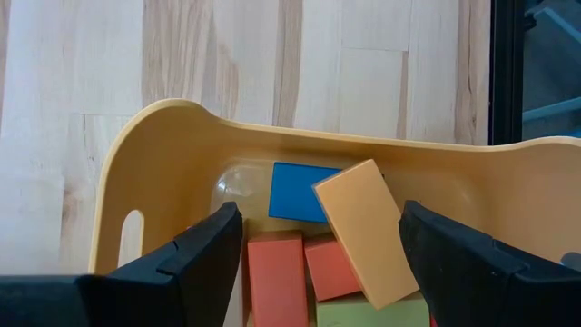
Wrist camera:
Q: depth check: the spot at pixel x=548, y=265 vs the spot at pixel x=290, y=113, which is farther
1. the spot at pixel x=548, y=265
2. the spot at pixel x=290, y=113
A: 2. the spot at pixel x=290, y=113
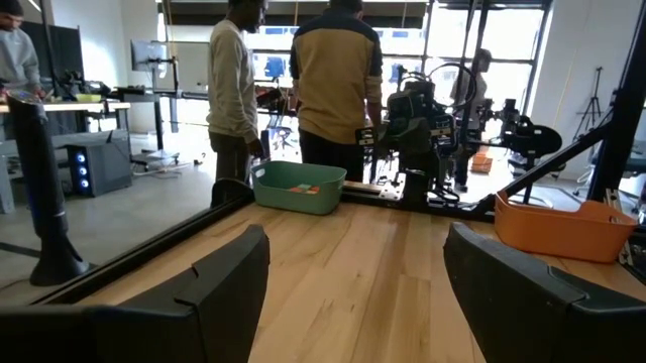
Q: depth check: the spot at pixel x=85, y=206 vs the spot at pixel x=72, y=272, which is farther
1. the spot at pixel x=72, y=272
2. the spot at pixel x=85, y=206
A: 2. the spot at pixel x=85, y=206
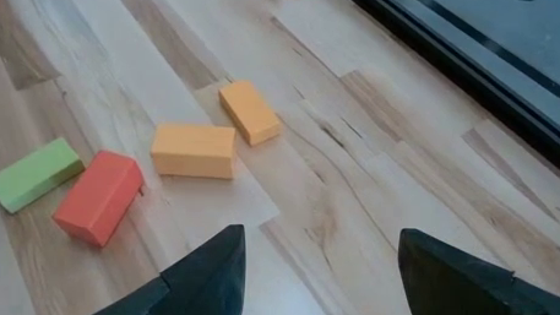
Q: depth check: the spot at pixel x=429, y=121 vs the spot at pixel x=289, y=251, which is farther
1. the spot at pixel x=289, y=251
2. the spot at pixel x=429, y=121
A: 2. the spot at pixel x=429, y=121
